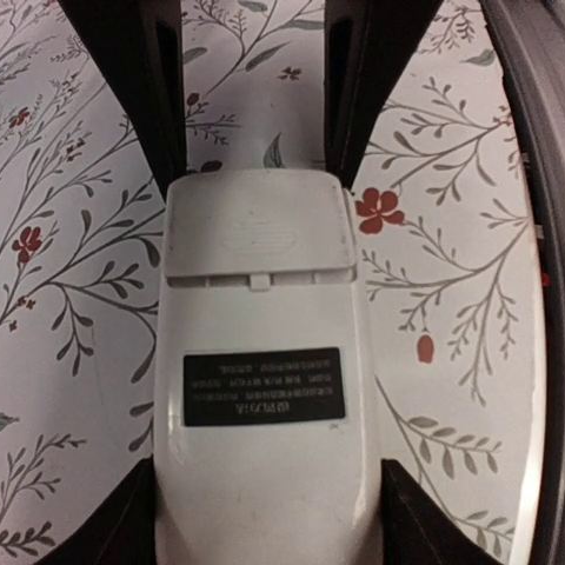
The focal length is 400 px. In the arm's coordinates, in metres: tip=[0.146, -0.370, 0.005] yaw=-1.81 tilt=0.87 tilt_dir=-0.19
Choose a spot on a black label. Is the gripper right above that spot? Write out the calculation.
Black label: pixel (274, 387)
Where the gripper would land: (268, 480)
Error right in the image ≈ 0.003 m
Error up in the image ≈ 0.022 m
Image right, in the arm's axes = (cos(yaw), sin(yaw)) = (cos(-1.81), sin(-1.81)) = (-0.237, -0.972)
Image up, in the arm's axes = (-sin(yaw), cos(yaw)) = (0.972, -0.237)
Move = error right · image right + error up · image up = 0.003 · (-0.237, -0.972) + 0.022 · (0.972, -0.237) = (0.021, -0.008) m
Goal = tip + move = (0.146, -0.370) + (0.021, -0.008) = (0.167, -0.378) m
Length of the move = √(0.021² + (-0.008)²) = 0.022 m
Lined up (within 0.02 m)? 0.022 ≥ 0.02, so no
